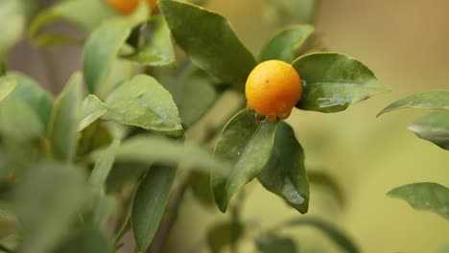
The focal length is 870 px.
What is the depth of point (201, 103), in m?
0.487
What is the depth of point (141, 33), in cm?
50.9
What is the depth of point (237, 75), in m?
0.456
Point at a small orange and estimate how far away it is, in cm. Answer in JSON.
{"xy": [273, 89], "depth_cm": 41.4}
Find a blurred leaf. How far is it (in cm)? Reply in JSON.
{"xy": [169, 153], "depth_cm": 32.2}
